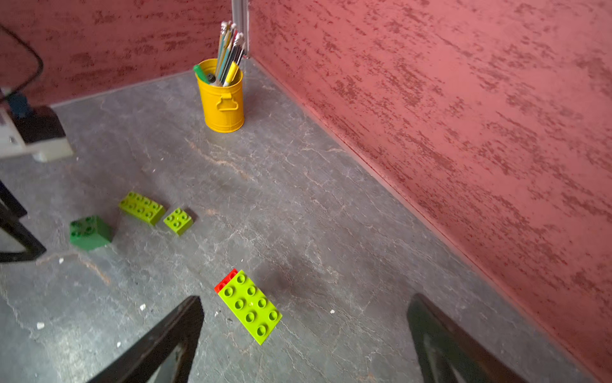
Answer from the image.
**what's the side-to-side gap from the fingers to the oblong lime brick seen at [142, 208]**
Around 27.2 centimeters left.

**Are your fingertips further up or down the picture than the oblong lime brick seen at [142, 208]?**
The fingertips are further down in the picture.

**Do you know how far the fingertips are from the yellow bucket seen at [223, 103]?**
About 44.6 centimeters straight-line.

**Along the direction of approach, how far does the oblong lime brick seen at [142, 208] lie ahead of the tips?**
Approximately 24.4 centimeters.

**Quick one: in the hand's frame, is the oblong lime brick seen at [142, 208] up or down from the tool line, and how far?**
It's 10.4 centimeters down.

